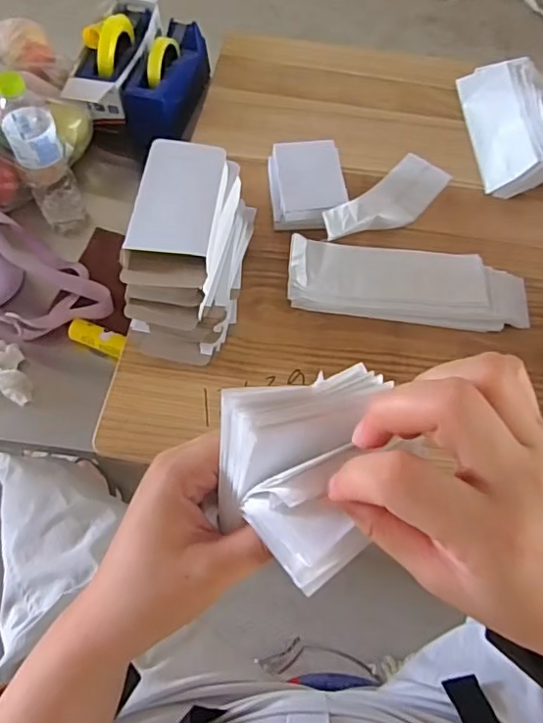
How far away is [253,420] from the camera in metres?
0.237

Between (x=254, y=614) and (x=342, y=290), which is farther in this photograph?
(x=254, y=614)

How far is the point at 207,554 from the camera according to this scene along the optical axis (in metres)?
0.259

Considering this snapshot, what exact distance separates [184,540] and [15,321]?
588 millimetres

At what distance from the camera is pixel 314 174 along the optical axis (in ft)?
2.444

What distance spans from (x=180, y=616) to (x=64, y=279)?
1.959 ft

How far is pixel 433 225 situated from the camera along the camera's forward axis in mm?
788

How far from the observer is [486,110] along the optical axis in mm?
876

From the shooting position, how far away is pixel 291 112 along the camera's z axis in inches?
35.40

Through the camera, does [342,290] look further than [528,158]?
No

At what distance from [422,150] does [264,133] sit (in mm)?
249

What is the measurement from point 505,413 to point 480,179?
73.5 cm

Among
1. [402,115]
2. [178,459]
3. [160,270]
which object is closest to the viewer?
[178,459]

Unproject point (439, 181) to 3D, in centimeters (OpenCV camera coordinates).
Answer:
(24.9, -26.7, 83.0)

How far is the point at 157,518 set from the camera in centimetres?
26.0

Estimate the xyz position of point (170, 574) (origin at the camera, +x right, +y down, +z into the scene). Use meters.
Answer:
(-0.046, 0.097, 0.256)

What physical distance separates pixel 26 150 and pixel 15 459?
389mm

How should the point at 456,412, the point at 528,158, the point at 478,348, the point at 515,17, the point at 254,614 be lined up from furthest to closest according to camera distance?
the point at 515,17 → the point at 254,614 → the point at 528,158 → the point at 478,348 → the point at 456,412

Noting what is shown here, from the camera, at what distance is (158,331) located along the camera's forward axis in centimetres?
66.4

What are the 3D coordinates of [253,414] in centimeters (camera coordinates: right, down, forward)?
(-0.8, 2.3, 23.8)

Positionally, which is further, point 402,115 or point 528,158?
point 402,115

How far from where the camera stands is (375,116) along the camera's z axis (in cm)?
89.4

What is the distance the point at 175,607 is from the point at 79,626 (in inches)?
1.89
